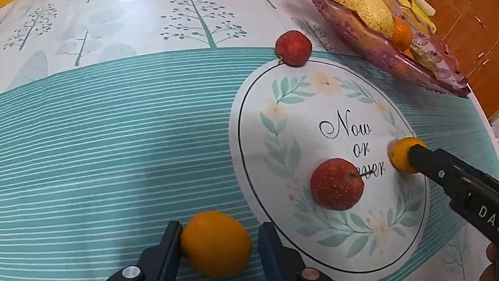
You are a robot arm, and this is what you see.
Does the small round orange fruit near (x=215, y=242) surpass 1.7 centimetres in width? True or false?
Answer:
true
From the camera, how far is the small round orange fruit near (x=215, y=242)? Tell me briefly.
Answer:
The small round orange fruit near (x=215, y=242) sits 10.2 centimetres from the camera.
